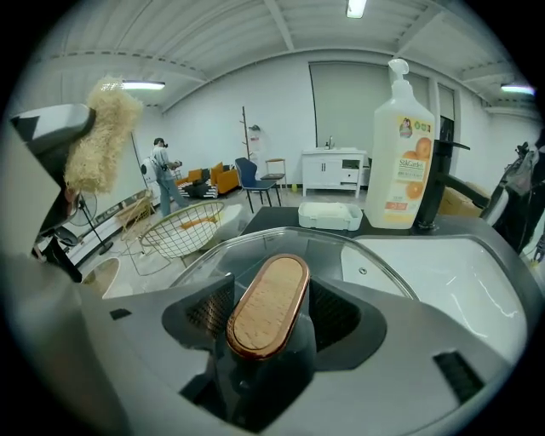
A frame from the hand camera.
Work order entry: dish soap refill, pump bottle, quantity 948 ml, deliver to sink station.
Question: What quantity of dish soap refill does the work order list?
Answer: 948 ml

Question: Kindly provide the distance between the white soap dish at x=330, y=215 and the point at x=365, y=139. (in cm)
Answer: Just about 279 cm.

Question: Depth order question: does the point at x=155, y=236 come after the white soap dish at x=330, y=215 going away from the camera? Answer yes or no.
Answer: Yes.

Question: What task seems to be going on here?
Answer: Handling a pot lid by a sink

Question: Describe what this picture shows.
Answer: A wide-angle gripper view shows a clear glass lid with a copper-rimmed handle near a white sink, with a pump bottle beside it and a bright room with furniture and a person in the background.

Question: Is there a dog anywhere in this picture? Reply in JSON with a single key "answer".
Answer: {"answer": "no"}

